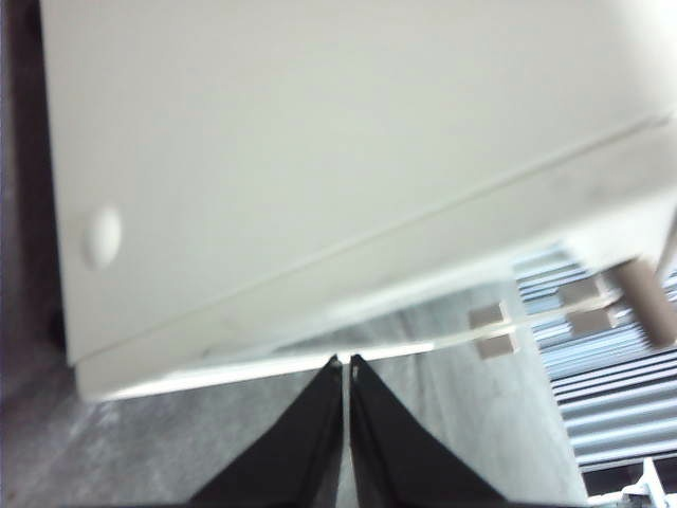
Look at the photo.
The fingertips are 0.116 m off the floor.
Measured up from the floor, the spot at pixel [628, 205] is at 0.191 m.
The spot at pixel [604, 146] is 0.191 m above the floor.
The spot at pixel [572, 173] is 0.185 m above the floor.
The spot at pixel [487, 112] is 0.176 m above the floor.
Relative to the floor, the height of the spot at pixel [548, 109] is 0.186 m.
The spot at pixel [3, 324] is 0.000 m above the floor.
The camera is 0.185 m above the floor.
